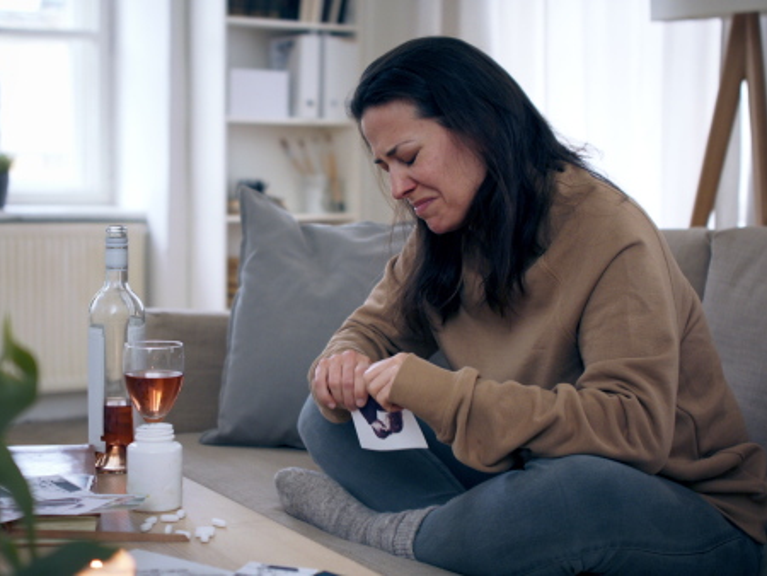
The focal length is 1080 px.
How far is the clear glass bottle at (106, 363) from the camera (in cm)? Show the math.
Endpoints: (116, 226), (116, 471)
Real size ~ 33.3 cm
Size in pixels = 471 - 226 = 245 px
Depth = focal length * real size / size in pixels = 1080 * 33.3 / 245 = 146.8 cm
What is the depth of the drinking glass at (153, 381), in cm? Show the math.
Endpoints: (153, 340), (153, 422)
Real size ~ 10.5 cm
Size in pixels = 422 - 340 = 82 px
Depth = focal length * real size / size in pixels = 1080 * 10.5 / 82 = 138.3 cm
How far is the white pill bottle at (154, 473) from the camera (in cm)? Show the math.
Endpoints: (154, 423), (154, 512)
Real size ~ 10.7 cm
Size in pixels = 512 - 423 = 89 px
Depth = focal length * real size / size in pixels = 1080 * 10.7 / 89 = 129.8 cm
